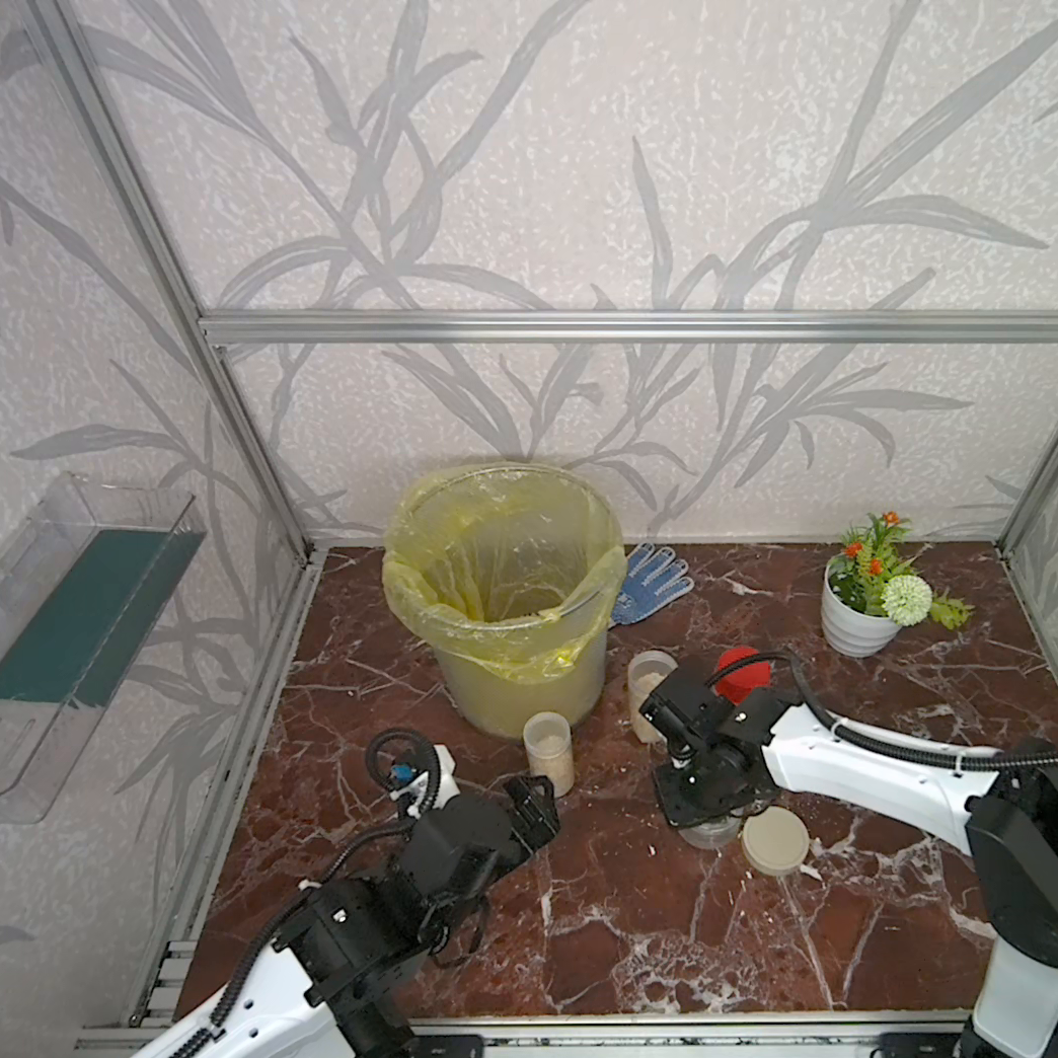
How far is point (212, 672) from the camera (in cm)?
103.0
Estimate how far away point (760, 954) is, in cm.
83.3
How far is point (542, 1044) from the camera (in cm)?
78.1
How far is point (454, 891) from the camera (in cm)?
57.0
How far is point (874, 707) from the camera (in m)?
1.04
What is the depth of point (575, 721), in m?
1.00
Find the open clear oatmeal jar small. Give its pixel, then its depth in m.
(549, 732), 0.883 m
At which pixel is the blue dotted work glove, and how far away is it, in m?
(656, 578), 1.185 m
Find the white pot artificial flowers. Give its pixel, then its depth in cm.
(868, 588), 98.3 cm
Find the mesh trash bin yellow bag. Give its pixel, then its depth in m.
(513, 579), 1.035 m
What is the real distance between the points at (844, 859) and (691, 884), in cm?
18.9
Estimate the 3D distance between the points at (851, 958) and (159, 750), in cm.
85.5
